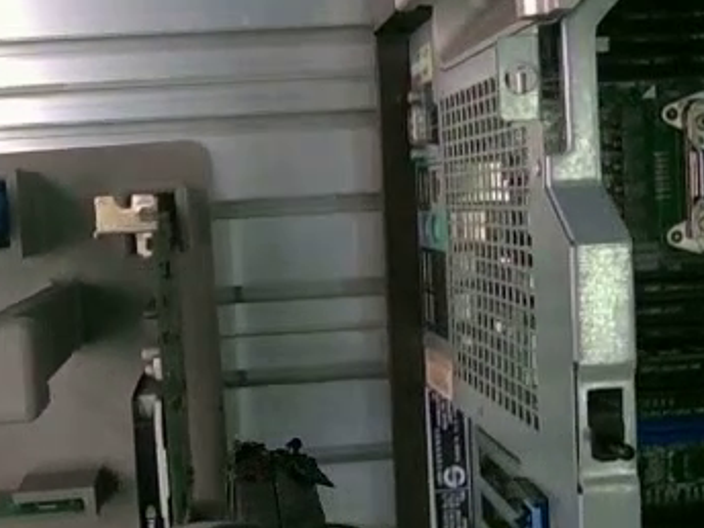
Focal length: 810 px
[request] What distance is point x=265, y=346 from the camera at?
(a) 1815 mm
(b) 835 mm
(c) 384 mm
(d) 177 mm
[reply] c
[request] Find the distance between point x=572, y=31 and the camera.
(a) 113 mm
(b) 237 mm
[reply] b
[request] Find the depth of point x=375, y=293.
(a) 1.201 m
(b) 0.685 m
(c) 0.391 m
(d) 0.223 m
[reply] c
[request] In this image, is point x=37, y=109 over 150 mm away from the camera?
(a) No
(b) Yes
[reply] b
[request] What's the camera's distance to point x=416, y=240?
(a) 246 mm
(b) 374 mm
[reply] b
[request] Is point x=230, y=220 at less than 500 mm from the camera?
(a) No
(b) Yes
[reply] b
